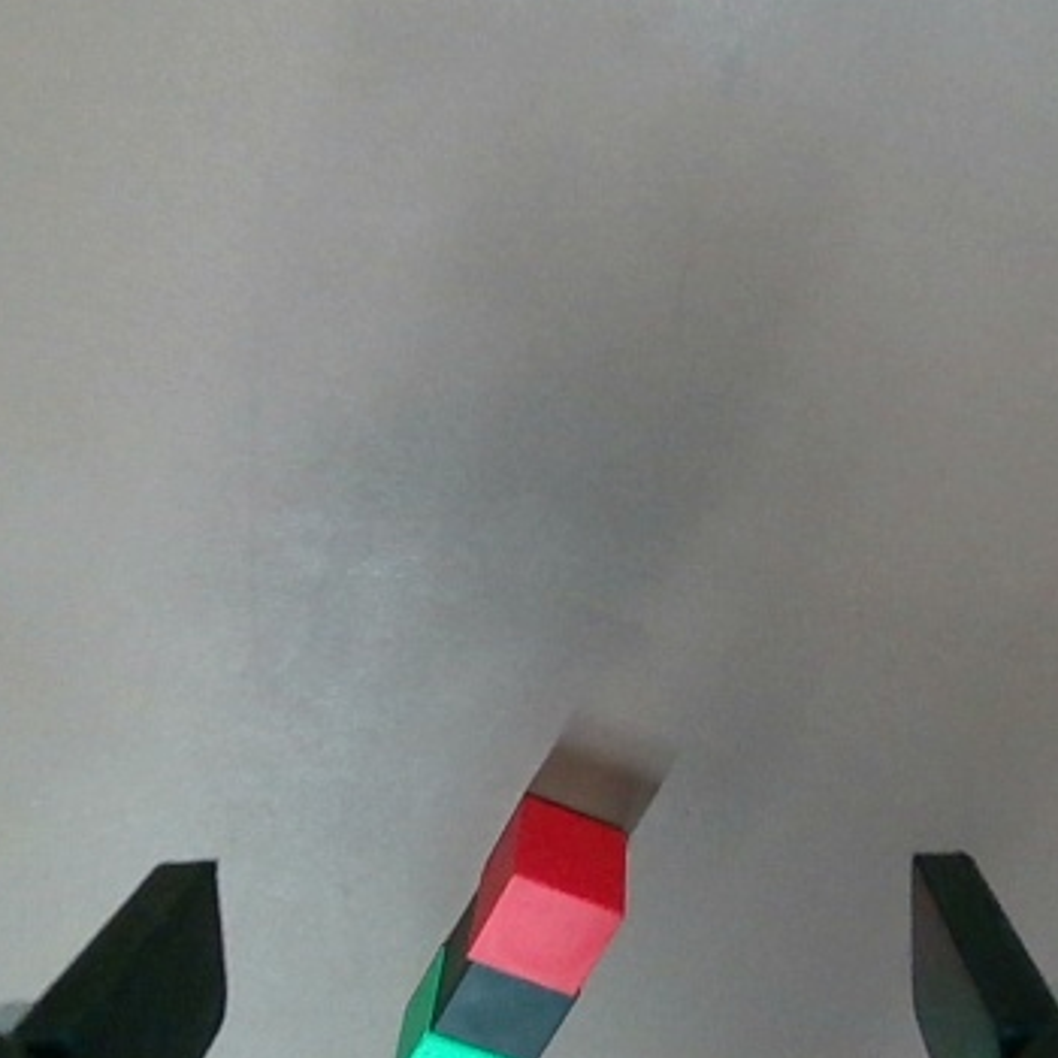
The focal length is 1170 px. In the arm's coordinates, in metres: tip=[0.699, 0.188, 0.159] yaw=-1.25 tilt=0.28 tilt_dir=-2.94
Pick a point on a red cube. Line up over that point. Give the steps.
Red cube: pixel (557, 887)
Where the gripper would land: (619, 434)
Gap right in the picture ≈ -0.018 m
Gap up in the picture ≈ -0.124 m
Picture right, in the arm's axes = (cos(yaw), sin(yaw)) = (cos(-1.25), sin(-1.25)) = (0.315, -0.949)
Picture up, in the arm's axes = (-sin(yaw), cos(yaw)) = (0.949, 0.315)
Move = gap right * picture right + gap up * picture up = -0.018 * (0.315, -0.949) + (-0.124) * (0.949, 0.315) = (-0.123, -0.022) m
Goal = tip + move = (0.699, 0.188) + (-0.123, -0.022) = (0.576, 0.166) m
Length of the move = sqrt((-0.123)^2 + (-0.022)^2) = 0.125 m
Already lined up (within 0.02 m)? 0.125 >= 0.02, so no
